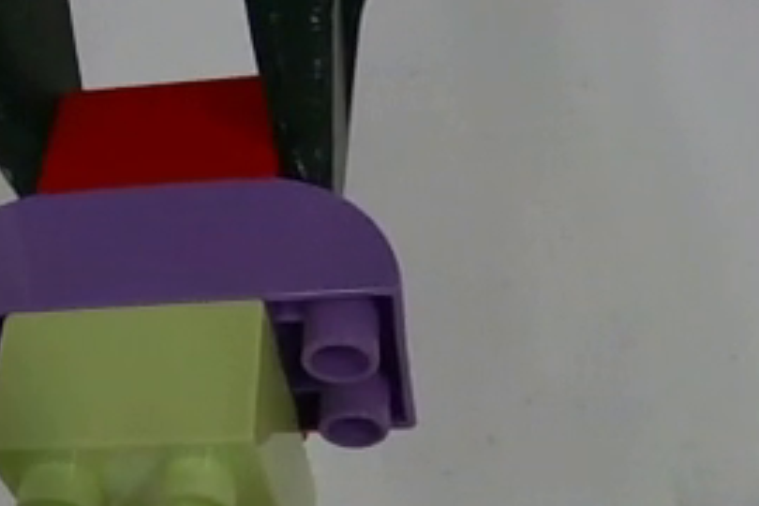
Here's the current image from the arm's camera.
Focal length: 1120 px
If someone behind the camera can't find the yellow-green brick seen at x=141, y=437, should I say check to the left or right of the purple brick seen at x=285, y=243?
Left.
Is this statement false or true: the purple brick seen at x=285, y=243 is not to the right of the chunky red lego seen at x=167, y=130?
False.
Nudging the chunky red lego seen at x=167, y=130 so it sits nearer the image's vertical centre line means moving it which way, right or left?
Right.
